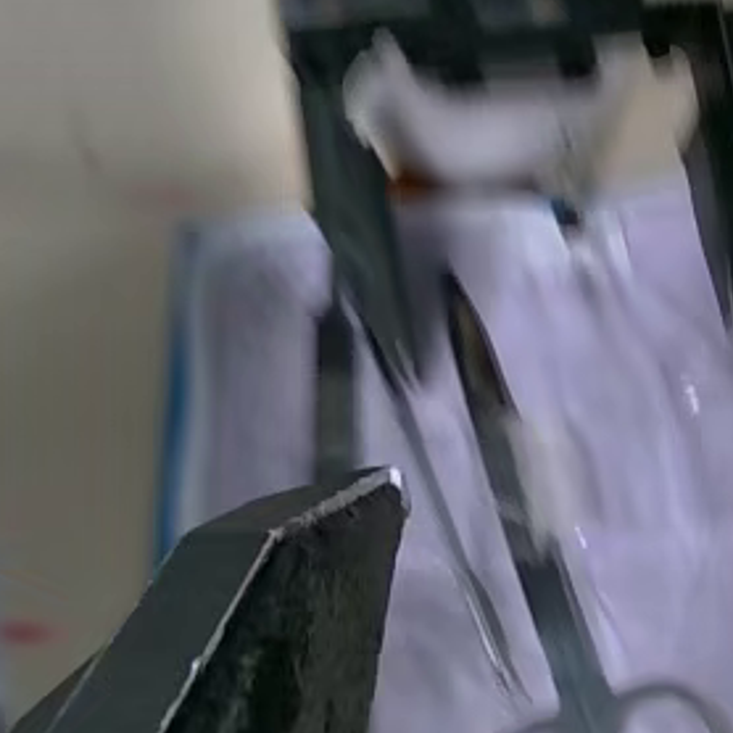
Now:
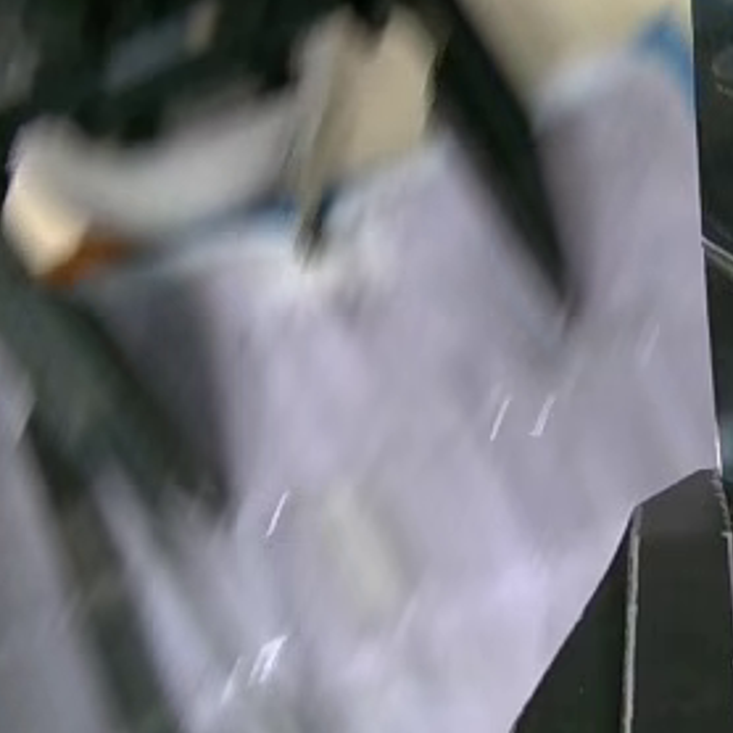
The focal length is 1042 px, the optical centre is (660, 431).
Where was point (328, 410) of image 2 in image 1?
[553, 358]
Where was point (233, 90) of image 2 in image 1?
[547, 89]
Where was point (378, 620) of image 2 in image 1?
[557, 534]
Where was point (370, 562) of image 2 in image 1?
[561, 486]
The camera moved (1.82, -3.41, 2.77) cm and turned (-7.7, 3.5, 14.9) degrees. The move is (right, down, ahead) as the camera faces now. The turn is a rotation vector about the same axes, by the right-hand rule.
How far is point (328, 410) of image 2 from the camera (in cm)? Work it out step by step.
Same point in image 1: (553, 358)
Lens distortion: small
With the camera's turn undone = (553, 358) rotated by (7.7, -3.5, -14.9) degrees = (452, 255)
Parallax in y = 255 − 410 = -155 px
Pixels from centre = 255 − 431 = -176 px
Depth = (focal length × move down − pixels from centre × move ahead) / parallax = (1042 × (-3.41) − (-176) × 2.77) / (-155) = (-3553.22 − (-487.52)) / (-155) = -3065.7 / (-155) = 19.8 cm
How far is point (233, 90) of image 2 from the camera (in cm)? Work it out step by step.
Same point in image 1: (547, 89)
Lens distortion: small
With the camera's turn undone = (547, 89) rotated by (7.7, -3.5, -14.9) degrees = (366, -25)
Parallax in x = 366 − 233 = 133 px
Pixels from centre = 366 − 660 = -294 px
Depth = (focal length × move right − pixels from centre × move ahead) / parallax = (1042 × 1.82 − (-294) × 2.77) / 133 = (1896.44 − (-814.38)) / 133 = 2710.82 / 133 = 20.4 cm
